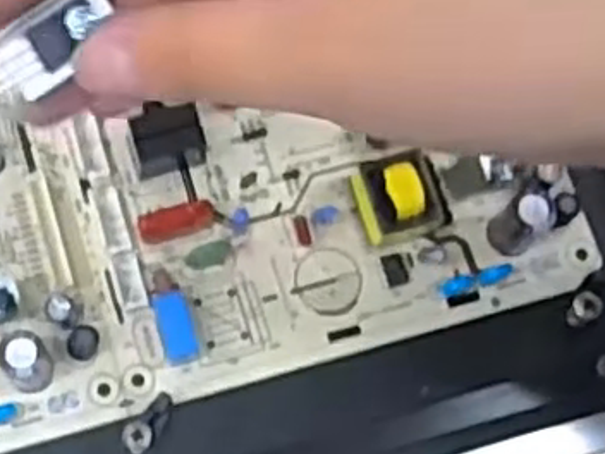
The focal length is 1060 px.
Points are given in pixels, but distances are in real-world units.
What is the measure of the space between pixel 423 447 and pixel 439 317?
1.51 inches

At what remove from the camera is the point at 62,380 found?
292 millimetres

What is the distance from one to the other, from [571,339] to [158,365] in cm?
11.7

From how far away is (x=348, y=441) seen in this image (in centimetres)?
30.0

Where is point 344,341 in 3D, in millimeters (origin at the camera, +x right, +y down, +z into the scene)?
(12, 33, 308)

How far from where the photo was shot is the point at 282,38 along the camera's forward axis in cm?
19.4

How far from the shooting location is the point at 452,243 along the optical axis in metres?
0.32

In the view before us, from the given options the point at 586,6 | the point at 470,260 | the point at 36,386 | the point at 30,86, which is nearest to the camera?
the point at 586,6

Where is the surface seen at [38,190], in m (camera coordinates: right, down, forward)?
(-0.077, -0.011, 0.303)

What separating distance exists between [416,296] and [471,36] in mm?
138

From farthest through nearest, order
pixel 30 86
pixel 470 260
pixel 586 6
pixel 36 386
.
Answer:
pixel 470 260 → pixel 36 386 → pixel 30 86 → pixel 586 6

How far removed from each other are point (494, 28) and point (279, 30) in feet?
0.12

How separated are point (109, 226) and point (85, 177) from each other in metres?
0.02

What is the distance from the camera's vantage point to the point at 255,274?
0.31m

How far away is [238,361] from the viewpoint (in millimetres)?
302

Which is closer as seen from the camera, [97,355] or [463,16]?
[463,16]

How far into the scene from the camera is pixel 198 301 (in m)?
0.30

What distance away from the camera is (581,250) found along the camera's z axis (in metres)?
0.32

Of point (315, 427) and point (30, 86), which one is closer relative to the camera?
point (30, 86)

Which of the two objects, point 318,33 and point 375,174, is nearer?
point 318,33

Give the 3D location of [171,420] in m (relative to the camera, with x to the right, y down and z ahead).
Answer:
(-0.037, 0.055, 0.297)

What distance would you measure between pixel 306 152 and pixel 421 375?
0.07m

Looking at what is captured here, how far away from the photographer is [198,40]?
0.20 m
